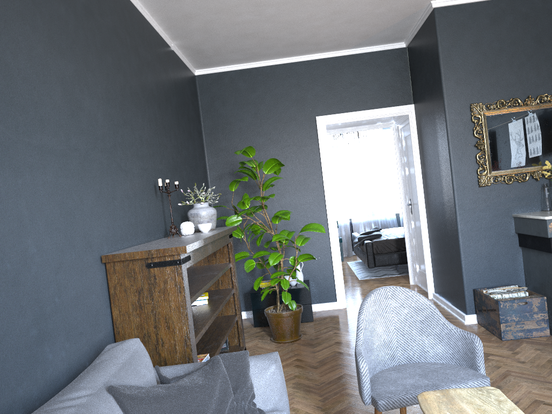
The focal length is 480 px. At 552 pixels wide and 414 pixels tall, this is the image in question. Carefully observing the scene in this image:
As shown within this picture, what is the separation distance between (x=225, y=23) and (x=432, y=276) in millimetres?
3576

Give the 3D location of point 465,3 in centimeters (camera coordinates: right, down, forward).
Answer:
(174, -194, 439)

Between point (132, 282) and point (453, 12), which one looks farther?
point (453, 12)

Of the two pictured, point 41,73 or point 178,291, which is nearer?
point 41,73

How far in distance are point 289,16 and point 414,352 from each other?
3174 mm

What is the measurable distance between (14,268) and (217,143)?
4.06m

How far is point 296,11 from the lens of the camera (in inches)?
167

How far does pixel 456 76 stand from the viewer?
4.42 meters

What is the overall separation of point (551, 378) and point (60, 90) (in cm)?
336

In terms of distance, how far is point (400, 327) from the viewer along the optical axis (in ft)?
8.39

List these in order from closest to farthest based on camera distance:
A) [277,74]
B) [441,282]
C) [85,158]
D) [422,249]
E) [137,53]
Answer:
[85,158] < [137,53] < [441,282] < [277,74] < [422,249]

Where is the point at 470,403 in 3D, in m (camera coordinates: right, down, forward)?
(0.69, 0.67, 1.70)

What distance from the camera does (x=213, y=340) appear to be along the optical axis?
3.57 m

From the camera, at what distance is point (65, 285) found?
2.13 m

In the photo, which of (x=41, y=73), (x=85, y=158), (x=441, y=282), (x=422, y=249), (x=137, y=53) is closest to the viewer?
(x=41, y=73)

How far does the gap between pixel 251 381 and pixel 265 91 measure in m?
4.12

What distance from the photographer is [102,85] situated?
2.82 metres

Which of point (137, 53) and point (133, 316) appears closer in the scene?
point (133, 316)

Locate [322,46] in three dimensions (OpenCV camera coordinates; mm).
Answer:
(520, -1873, 5329)

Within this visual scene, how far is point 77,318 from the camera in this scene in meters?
2.21

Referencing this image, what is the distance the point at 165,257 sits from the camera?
2516 millimetres

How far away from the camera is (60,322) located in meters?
2.05

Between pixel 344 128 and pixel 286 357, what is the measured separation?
11.5 ft
